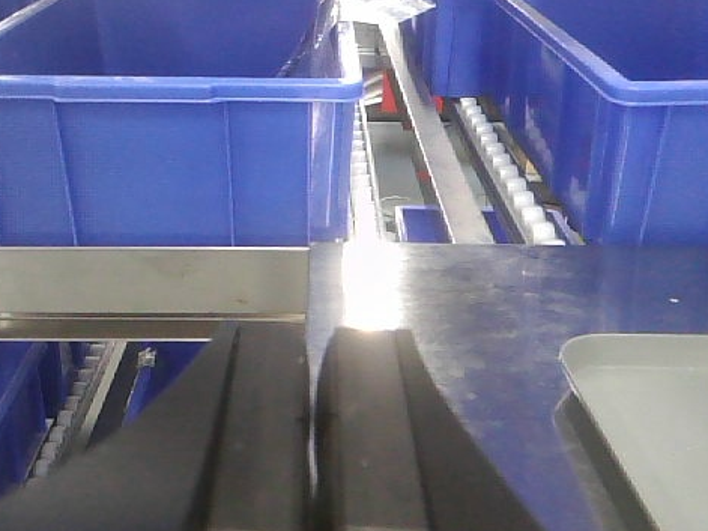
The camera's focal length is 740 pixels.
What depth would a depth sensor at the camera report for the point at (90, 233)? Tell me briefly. Close to 625 mm.
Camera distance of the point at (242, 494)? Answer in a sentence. It's about 80 mm away.
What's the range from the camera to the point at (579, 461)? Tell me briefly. 382 mm from the camera.
